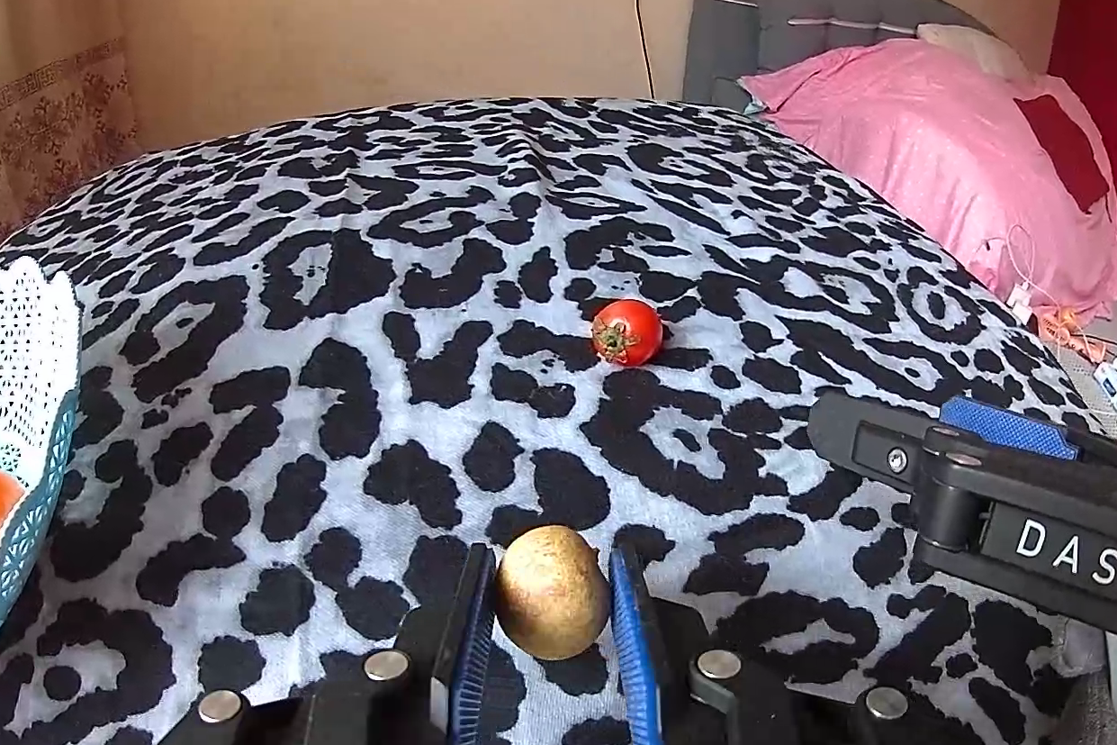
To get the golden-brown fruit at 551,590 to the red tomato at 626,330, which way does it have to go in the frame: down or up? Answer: Up.
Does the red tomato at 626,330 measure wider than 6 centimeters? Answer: No.
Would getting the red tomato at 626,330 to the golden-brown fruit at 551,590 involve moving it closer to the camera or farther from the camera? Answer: Closer.
